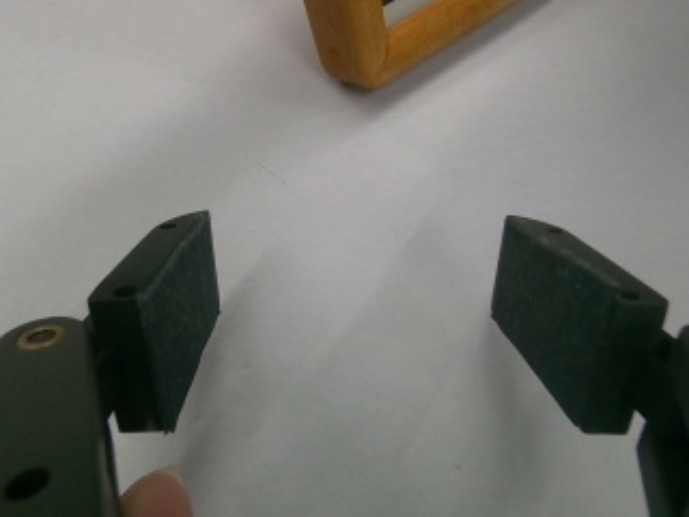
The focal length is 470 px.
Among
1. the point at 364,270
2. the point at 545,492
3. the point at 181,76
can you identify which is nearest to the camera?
the point at 545,492

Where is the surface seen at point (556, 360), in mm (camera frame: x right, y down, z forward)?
(36, 17, 81)

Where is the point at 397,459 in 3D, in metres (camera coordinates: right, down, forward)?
(0.011, 0.043, 0.101)

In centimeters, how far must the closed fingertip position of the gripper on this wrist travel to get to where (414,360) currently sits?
3.3

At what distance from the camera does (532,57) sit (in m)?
0.162

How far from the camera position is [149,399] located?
0.066m

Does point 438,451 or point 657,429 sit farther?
point 438,451

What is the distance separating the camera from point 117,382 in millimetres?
64

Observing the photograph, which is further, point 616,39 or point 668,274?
point 616,39

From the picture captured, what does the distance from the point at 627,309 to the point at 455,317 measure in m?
0.052

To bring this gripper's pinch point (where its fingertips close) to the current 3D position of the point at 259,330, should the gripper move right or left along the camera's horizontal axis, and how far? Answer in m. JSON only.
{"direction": "left", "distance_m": 0.021}

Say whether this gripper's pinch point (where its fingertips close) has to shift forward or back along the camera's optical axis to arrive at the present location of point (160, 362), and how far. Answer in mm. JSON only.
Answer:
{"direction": "back", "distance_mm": 42}

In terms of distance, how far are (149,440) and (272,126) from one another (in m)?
0.093

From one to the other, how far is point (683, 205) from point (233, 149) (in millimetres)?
131

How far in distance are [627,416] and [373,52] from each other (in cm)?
10.6

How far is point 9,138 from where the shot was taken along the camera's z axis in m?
0.133

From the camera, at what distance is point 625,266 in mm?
127

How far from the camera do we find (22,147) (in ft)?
0.432

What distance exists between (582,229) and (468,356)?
51 millimetres

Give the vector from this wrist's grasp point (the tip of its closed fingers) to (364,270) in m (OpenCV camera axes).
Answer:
(0.005, 0.008, 0.014)

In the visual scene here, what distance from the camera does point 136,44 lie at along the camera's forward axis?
0.505ft

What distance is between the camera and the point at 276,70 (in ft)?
0.501

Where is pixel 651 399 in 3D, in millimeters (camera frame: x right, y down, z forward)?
(43, 20, 66)

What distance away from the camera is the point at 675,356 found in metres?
0.064

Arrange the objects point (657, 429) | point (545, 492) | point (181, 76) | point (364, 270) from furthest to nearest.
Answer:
point (181, 76), point (364, 270), point (545, 492), point (657, 429)

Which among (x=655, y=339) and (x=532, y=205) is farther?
(x=532, y=205)
